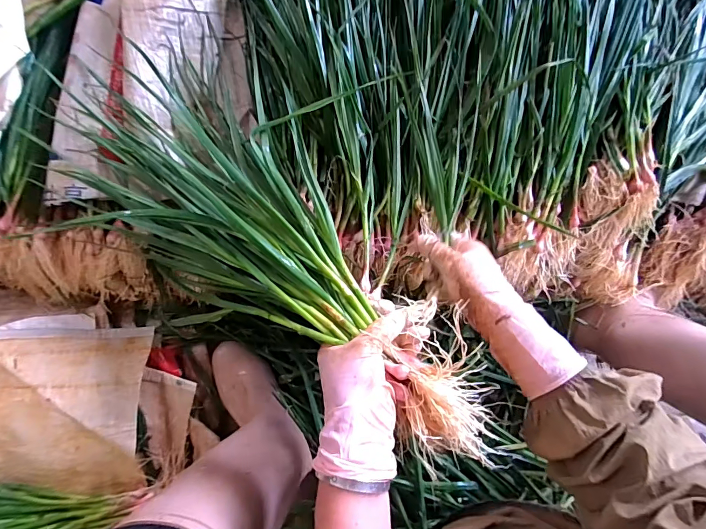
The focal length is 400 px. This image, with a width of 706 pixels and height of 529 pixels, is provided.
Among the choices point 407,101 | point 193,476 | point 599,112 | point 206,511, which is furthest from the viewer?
point 599,112

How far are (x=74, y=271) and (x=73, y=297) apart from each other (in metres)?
0.07

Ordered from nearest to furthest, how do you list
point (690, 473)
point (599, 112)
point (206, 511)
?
1. point (690, 473)
2. point (206, 511)
3. point (599, 112)

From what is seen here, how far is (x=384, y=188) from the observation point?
52.6 cm

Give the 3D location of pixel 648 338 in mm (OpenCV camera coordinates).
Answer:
(403, 100, 543)

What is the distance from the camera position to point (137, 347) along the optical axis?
24.26 inches

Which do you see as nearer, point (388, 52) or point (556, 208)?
point (388, 52)

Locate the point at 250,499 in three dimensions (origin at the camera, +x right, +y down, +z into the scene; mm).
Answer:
(-102, 235, 399)

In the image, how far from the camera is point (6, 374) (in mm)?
550

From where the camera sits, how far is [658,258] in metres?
0.66

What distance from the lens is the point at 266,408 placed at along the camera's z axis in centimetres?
57.8

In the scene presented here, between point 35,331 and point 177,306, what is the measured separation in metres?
0.19

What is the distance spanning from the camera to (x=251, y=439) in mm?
510

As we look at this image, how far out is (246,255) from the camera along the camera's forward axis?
0.40 m

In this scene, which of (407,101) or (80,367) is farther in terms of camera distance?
(80,367)

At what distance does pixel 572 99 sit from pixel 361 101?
10.92 inches

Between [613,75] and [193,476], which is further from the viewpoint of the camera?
[613,75]

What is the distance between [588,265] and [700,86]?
0.33 metres

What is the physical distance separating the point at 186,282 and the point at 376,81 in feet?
1.12

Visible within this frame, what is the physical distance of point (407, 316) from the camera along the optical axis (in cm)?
39.5

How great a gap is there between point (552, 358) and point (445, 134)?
304 mm

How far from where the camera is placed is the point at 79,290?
59.4 centimetres

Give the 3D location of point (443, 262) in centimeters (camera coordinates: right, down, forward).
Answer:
(9.5, -0.2, 41.8)
